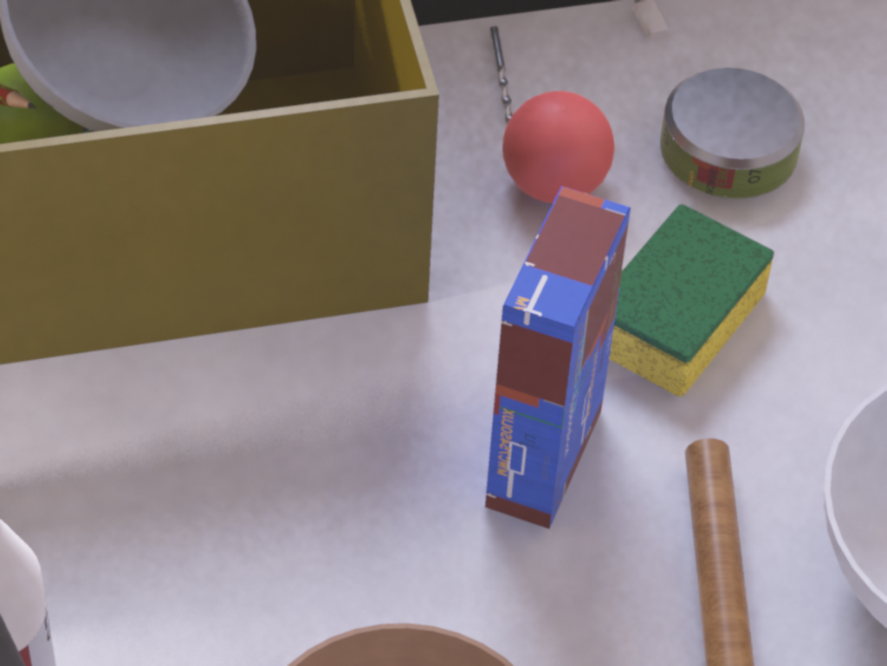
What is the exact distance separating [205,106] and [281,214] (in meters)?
0.074

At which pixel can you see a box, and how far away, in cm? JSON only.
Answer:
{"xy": [554, 355], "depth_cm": 120.3}

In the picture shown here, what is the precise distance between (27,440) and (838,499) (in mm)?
441

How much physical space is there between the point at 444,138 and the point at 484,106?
3.8 centimetres

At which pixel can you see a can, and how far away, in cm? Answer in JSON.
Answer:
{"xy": [731, 133], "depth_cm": 146.0}

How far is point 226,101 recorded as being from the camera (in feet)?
4.310

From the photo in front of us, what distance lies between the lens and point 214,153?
127.8 centimetres

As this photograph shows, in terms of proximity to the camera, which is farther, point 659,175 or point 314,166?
point 659,175

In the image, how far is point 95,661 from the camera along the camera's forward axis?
1252 millimetres

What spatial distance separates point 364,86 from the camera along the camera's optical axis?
1.498 metres

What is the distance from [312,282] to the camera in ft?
4.513

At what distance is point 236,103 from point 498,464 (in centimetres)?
34.1

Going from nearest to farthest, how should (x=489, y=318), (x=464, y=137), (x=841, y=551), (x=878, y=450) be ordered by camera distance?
(x=841, y=551) → (x=878, y=450) → (x=489, y=318) → (x=464, y=137)

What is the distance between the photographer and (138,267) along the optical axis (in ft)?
4.376

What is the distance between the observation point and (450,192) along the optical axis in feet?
4.815

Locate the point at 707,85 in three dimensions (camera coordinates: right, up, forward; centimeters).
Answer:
(16.1, 15.1, 148.5)

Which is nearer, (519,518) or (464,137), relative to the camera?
(519,518)

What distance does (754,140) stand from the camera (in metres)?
1.457

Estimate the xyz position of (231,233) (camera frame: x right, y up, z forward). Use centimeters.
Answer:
(-11.6, 5.4, 132.9)
